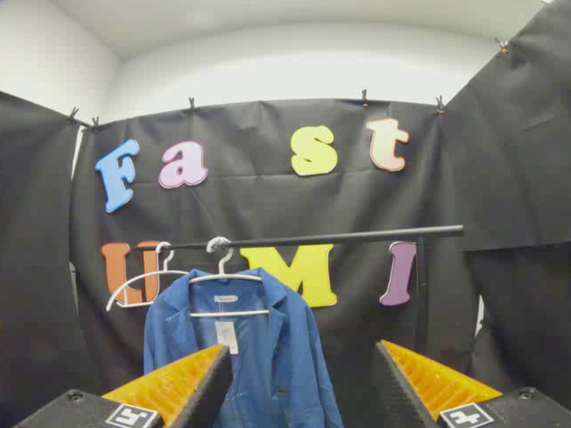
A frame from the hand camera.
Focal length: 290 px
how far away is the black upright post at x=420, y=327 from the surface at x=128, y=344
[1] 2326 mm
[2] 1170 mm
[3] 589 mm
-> [2] 1170 mm
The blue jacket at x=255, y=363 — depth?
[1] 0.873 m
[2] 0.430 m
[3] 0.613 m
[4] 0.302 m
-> [3] 0.613 m
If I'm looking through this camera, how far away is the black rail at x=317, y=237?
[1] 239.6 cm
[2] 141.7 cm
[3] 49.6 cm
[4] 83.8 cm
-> [3] 49.6 cm
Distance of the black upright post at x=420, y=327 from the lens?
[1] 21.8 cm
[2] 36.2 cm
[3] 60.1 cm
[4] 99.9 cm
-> [2] 36.2 cm
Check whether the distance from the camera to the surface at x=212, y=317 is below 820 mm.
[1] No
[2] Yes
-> [2] Yes
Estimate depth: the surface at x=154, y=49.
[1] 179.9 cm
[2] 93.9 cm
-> [1] 179.9 cm
